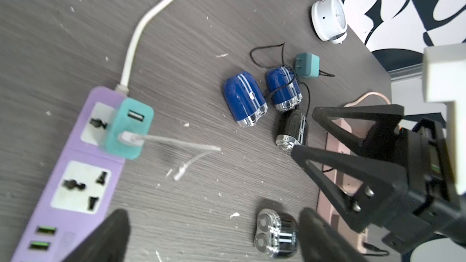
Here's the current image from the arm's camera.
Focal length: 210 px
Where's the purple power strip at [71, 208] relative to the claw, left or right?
Going by the photo, left.

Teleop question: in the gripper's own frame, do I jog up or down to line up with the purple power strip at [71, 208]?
Shift down.

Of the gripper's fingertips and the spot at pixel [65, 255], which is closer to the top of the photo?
The gripper's fingertips are nearer the top of the photo than the spot at pixel [65, 255].

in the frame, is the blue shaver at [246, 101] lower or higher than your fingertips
In the frame, the blue shaver at [246, 101] appears higher than the fingertips.

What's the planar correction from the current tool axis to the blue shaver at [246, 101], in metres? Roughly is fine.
Shift 0.05 m to the right and 0.04 m down.

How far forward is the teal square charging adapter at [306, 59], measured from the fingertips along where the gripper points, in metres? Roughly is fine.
Approximately 0.33 m.

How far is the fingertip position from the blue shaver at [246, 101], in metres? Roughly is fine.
Something like 0.21 m.

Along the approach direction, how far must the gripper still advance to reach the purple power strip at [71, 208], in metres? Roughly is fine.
It's 0.05 m.

